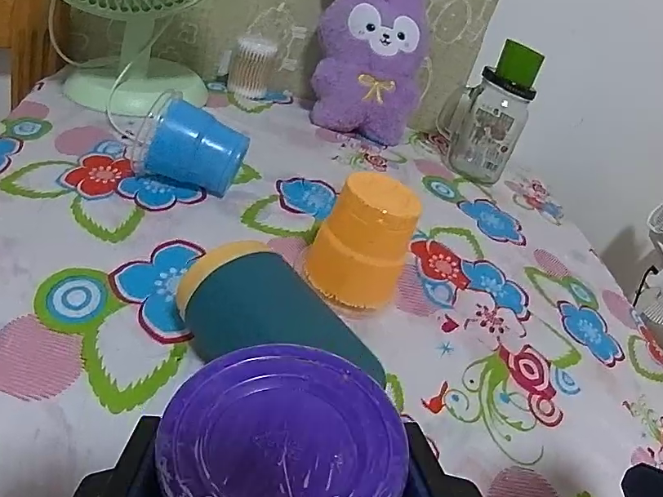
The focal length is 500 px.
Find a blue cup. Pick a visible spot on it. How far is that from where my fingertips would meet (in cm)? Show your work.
Where the fingertips would meet: pixel (270, 427), depth ≈ 13.1 cm
Blue cup: pixel (189, 147), depth ≈ 37.9 cm
Ahead = object depth − fingertip depth = 37.9 − 13.1 = 24.8 cm
Right of the fingertips ≈ -6.4 cm
Down from the fingertips ≈ -15.2 cm
Distance = √(ahead² + right² + down²) = √(24.8² + (-6.4)² + (-15.2)²) = 29.8 cm
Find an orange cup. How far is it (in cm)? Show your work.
Pixel: (358, 254)
Edge pixels: (325, 220), (406, 260)
Apparent size = √((406 − 325)² + (260 − 220)²) = 90 px
True size ≈ 5.8 cm
Depth = focal length × true size ÷ apparent size = 500 × 5.8 ÷ 90 = 32.2 cm
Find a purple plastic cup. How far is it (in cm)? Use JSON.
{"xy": [280, 445], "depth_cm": 9.9}
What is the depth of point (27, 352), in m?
0.252
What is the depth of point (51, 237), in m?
0.328
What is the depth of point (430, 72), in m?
0.641
